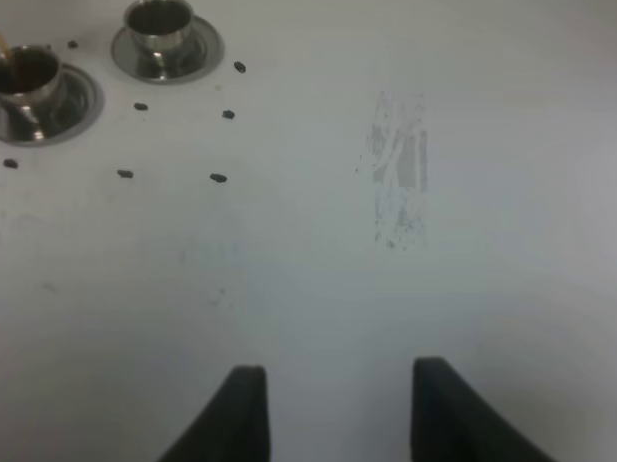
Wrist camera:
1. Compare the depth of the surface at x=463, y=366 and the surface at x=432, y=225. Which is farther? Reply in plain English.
When the surface at x=463, y=366 and the surface at x=432, y=225 are compared by camera distance, the farther is the surface at x=432, y=225.
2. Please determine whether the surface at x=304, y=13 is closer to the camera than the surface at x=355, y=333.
No
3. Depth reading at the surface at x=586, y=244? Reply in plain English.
The depth at the surface at x=586, y=244 is 43.5 cm.
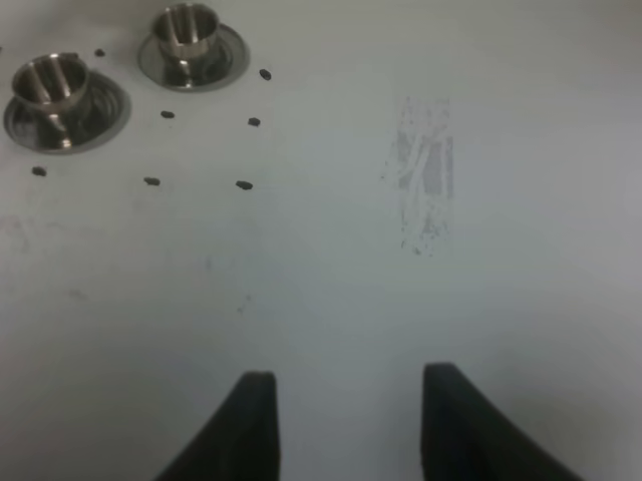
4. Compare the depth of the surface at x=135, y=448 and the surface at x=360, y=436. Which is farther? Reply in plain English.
When the surface at x=135, y=448 and the surface at x=360, y=436 are compared by camera distance, the farther is the surface at x=360, y=436.
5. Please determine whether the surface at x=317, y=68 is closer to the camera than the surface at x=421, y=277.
No
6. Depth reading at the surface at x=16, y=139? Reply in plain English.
The depth at the surface at x=16, y=139 is 48.1 cm.
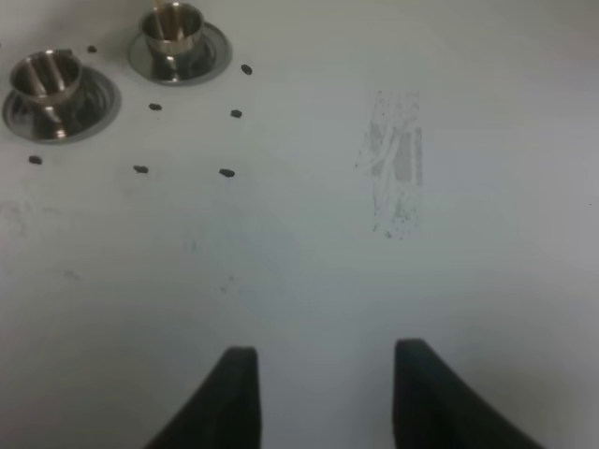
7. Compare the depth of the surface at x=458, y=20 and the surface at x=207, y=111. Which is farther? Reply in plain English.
When the surface at x=458, y=20 and the surface at x=207, y=111 are compared by camera distance, the farther is the surface at x=458, y=20.
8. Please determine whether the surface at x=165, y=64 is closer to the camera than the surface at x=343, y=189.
No
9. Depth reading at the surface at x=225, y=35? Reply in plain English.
The depth at the surface at x=225, y=35 is 57.0 cm.
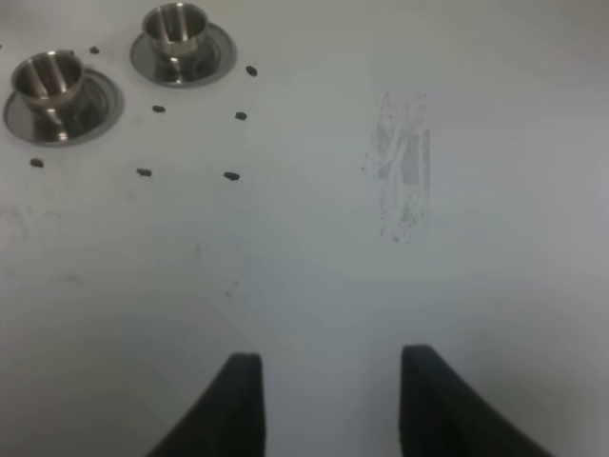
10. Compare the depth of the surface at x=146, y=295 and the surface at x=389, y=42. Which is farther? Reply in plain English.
When the surface at x=146, y=295 and the surface at x=389, y=42 are compared by camera distance, the farther is the surface at x=389, y=42.
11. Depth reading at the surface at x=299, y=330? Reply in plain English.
The depth at the surface at x=299, y=330 is 38.7 cm.
